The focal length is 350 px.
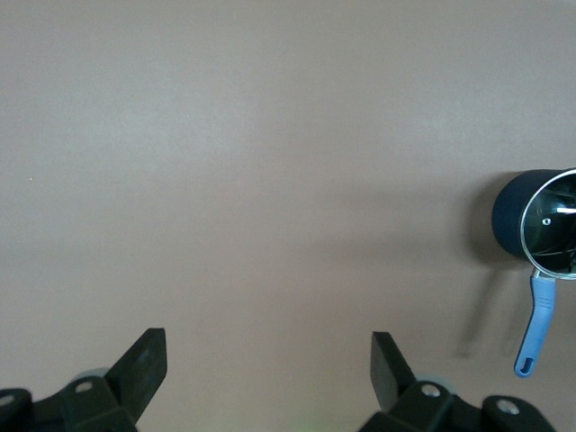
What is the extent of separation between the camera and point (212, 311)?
63.0cm

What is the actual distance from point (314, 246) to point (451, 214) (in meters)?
0.24

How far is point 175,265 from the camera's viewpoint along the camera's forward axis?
2.013 ft

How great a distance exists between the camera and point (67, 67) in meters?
0.55

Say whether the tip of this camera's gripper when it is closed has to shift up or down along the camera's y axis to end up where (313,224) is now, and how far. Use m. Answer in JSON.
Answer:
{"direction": "up", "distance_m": 0.054}

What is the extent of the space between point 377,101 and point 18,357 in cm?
78.8

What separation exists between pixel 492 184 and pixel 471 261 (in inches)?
5.54

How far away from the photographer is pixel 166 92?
0.56 meters

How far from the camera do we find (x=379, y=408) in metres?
0.67

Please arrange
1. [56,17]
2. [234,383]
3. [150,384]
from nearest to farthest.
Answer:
1. [150,384]
2. [56,17]
3. [234,383]

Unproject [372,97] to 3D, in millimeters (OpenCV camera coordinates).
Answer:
(133, -201, 570)

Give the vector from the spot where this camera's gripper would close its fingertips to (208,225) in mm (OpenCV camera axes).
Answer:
(-132, -53, 438)

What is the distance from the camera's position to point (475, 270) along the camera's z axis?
0.62 metres

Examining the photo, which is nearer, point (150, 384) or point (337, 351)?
point (150, 384)

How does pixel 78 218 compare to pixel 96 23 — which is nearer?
pixel 96 23

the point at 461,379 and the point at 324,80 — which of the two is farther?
the point at 461,379

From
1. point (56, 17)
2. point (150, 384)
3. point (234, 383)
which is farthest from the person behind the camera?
point (234, 383)

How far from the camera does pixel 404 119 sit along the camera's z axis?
0.58 meters

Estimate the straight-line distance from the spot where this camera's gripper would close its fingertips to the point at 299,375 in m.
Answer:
0.54

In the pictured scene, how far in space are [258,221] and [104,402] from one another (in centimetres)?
50.3

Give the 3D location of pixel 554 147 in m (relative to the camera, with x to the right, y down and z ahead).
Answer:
(0.450, -0.124, 0.589)

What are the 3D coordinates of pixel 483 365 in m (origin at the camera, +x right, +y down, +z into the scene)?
(0.366, 0.277, 0.656)

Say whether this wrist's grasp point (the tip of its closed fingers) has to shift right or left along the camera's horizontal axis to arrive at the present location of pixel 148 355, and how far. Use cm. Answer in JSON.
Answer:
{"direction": "left", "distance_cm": 4.4}

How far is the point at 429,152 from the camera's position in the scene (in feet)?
1.93

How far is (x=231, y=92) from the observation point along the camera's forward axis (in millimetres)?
565

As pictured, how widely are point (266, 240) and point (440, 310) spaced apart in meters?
0.34

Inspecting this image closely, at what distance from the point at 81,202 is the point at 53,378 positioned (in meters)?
0.34
